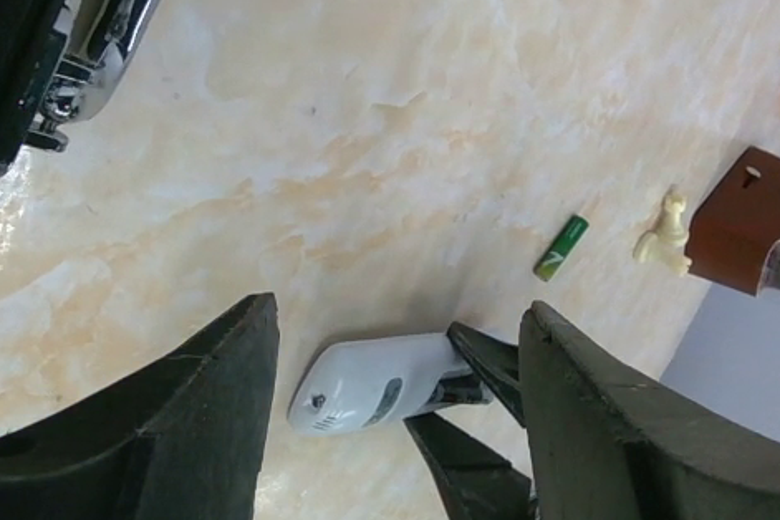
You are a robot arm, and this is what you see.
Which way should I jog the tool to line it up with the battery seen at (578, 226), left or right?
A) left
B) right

B

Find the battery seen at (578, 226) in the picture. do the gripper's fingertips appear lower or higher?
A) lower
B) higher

A

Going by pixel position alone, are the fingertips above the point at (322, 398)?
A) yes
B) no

A

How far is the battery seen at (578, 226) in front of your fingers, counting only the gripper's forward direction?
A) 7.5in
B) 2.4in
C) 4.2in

A

